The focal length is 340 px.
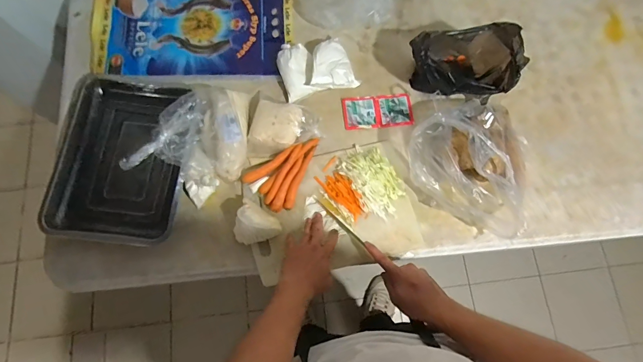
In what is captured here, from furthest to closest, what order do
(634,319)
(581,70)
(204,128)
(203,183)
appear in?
(634,319) > (581,70) > (204,128) > (203,183)

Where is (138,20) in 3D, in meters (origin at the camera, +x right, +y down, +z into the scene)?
(-0.419, -0.368, 0.773)

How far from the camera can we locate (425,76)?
2.222 ft

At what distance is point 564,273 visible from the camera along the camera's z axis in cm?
135.4

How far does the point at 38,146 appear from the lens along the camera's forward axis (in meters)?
1.338

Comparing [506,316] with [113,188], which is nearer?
[113,188]

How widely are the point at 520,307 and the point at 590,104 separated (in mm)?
894

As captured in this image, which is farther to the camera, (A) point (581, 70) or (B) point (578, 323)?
(B) point (578, 323)

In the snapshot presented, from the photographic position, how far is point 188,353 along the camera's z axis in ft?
4.247

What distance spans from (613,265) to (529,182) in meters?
0.994

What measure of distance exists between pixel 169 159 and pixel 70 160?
21.8cm

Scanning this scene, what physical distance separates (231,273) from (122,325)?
36.10 inches

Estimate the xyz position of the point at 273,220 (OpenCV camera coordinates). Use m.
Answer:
(-0.093, 0.077, 0.657)

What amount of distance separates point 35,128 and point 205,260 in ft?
3.763

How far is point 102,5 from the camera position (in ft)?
2.501

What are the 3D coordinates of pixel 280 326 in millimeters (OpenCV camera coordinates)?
(-53, 191, 443)

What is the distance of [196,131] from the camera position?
0.688 metres

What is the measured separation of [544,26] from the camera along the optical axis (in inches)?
32.31

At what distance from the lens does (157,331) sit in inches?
53.56

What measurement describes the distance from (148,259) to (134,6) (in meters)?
0.573

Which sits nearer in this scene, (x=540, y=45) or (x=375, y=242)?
(x=375, y=242)

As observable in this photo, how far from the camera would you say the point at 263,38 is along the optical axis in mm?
786

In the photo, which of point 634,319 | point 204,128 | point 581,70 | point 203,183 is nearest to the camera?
point 203,183
